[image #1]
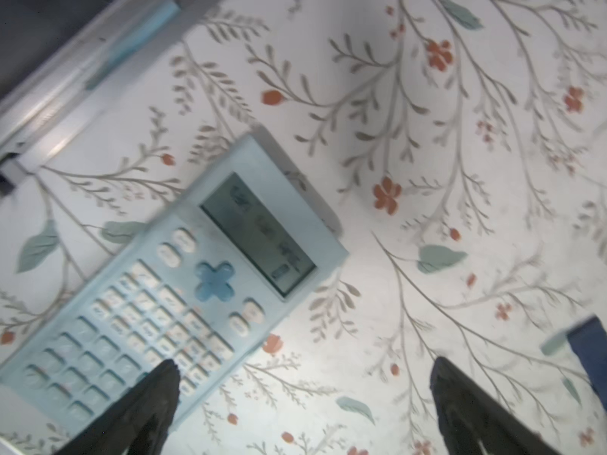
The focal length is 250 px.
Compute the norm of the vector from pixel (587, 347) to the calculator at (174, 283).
26.9 centimetres

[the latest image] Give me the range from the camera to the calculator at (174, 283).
12.2 centimetres

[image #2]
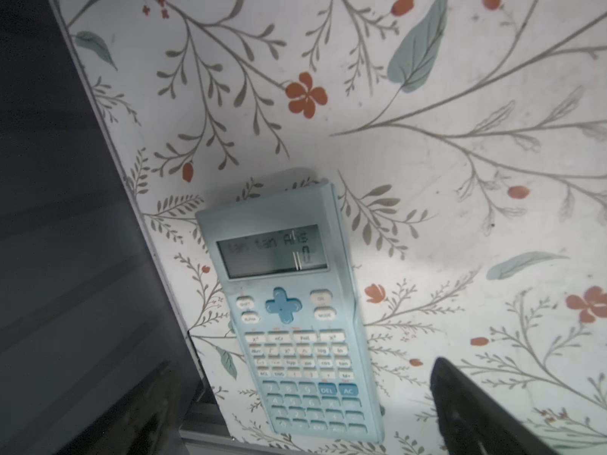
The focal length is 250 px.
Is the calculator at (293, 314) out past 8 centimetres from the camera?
Yes

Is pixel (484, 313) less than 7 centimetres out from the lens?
No

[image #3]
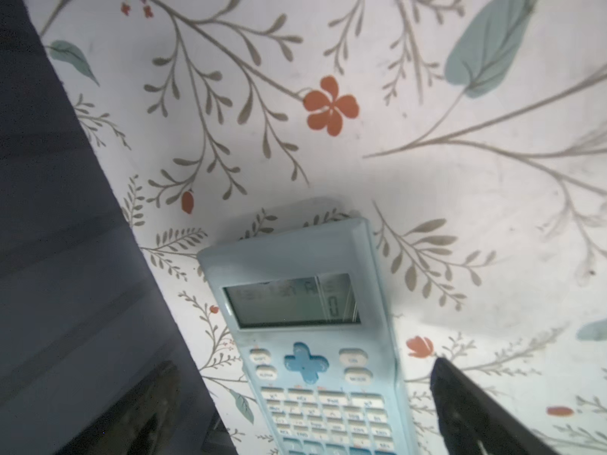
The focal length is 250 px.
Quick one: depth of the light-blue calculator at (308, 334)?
11.3 centimetres

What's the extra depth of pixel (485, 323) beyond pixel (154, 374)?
2.0 centimetres

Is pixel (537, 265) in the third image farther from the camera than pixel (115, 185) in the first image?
No

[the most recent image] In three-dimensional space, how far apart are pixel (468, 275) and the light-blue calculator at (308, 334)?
6.9 centimetres

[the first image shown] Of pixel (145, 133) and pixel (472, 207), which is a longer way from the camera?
Pixel (472, 207)

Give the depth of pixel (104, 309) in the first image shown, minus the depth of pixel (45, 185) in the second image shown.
-5.4 centimetres

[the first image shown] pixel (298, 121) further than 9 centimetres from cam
Yes

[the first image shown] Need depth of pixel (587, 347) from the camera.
17.7 centimetres

